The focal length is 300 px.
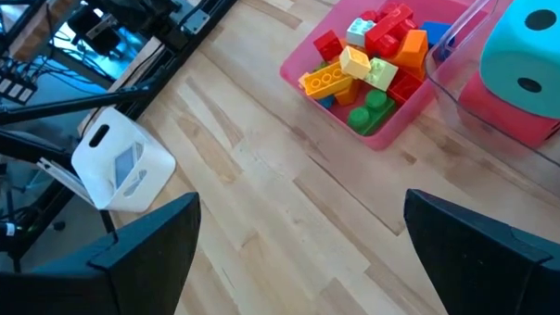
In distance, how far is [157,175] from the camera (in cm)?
54.1

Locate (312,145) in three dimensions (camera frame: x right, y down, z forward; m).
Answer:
(0.049, -0.017, 0.449)

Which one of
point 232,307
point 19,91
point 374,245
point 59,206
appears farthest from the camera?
point 19,91

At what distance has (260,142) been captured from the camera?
498mm

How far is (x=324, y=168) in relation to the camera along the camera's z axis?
16.83 inches

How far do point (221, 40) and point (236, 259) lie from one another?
0.453 m

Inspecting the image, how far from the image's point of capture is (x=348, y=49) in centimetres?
38.4

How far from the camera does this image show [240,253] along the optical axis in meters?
0.445

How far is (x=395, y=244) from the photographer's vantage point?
13.83 inches

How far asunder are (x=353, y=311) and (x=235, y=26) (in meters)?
0.572

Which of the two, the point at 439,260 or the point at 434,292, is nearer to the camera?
the point at 439,260

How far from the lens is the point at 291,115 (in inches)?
19.16

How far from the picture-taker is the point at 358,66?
0.374 m

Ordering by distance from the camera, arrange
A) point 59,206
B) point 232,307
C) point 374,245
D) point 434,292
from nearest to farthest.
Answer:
point 434,292 → point 374,245 → point 232,307 → point 59,206

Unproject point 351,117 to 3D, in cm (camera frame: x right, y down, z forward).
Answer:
(9.3, -5.2, 38.9)

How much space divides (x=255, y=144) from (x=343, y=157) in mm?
154

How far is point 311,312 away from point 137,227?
348mm

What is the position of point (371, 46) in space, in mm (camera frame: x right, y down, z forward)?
(121, -147, 399)

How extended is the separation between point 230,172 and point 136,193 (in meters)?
0.170

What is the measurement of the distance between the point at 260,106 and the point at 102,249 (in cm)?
47.4

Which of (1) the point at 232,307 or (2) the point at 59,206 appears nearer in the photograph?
(1) the point at 232,307

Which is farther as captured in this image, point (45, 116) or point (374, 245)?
point (45, 116)

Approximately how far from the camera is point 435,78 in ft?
1.120
